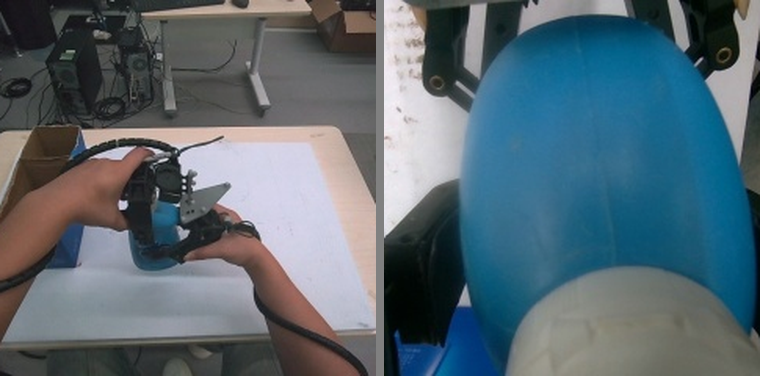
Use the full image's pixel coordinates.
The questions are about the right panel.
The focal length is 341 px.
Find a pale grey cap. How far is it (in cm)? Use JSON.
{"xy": [630, 329], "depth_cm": 4.9}
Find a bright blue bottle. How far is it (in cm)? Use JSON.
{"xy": [599, 165], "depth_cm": 6.4}
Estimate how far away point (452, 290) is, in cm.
8.4
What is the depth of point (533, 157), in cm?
6.6
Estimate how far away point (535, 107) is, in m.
0.07
